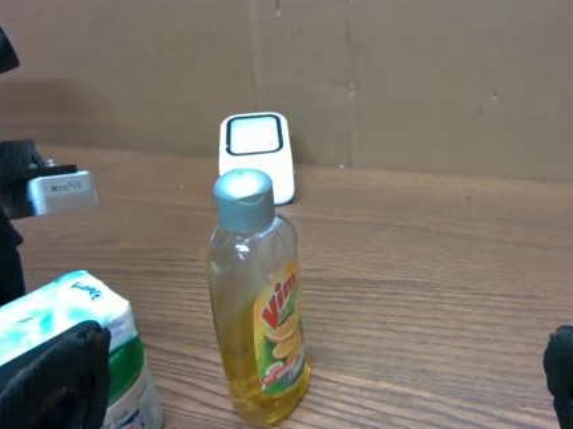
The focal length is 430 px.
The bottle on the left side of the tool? Yes.
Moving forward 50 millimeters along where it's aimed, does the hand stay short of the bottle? Yes.
